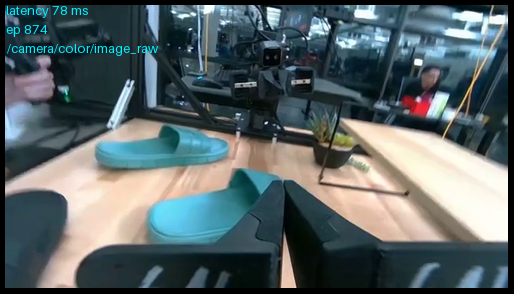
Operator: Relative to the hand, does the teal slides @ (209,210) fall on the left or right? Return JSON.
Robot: {"estimate": "left"}
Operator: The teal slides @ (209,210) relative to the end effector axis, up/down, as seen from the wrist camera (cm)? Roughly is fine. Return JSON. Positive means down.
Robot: {"down_cm": 15}
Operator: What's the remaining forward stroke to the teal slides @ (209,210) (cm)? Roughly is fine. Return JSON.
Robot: {"estimate_cm": 20}
